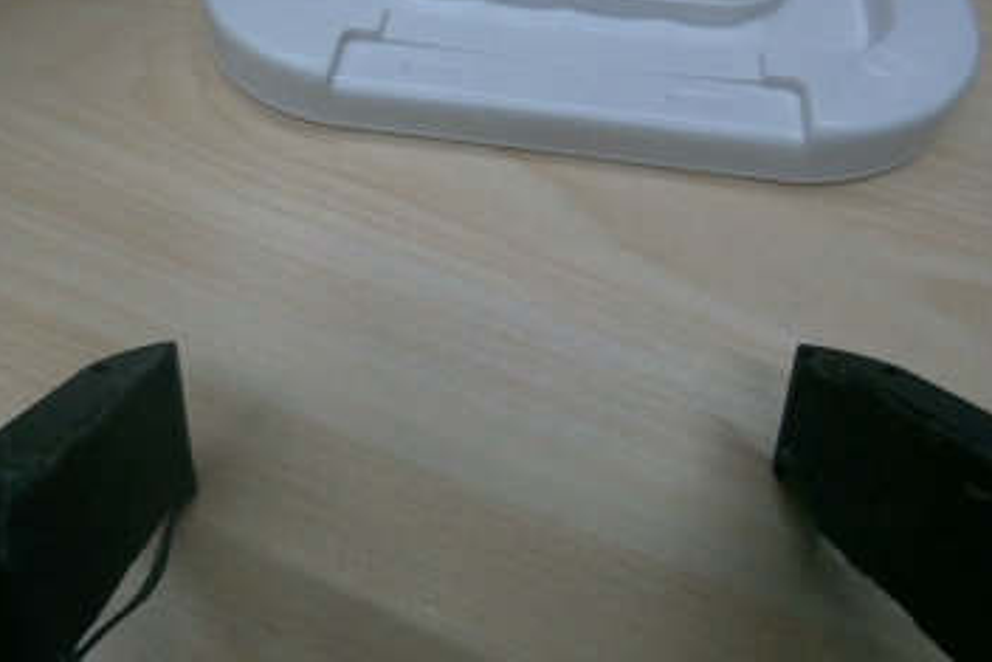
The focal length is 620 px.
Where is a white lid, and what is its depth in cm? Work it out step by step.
Location: (593, 63)
Edge pixels: (235, 84), (968, 84)
Span in the image = 968 - 235 = 733 px
Real span ≈ 14.7 cm
Distance from the camera = focal length * real span / span in the image = 620 * 14.7 / 733 = 12.4 cm
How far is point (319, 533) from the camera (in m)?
0.093
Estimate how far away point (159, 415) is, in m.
0.075
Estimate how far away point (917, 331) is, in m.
0.108
